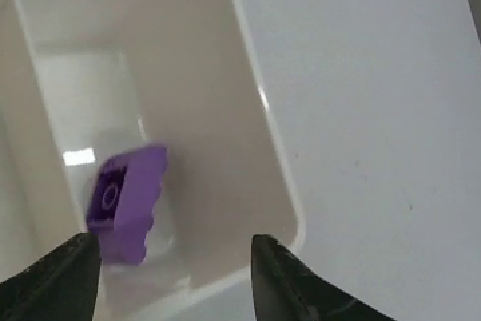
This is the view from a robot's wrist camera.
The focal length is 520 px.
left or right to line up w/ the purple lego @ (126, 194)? left
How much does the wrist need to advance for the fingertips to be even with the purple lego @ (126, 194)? 7.4 centimetres
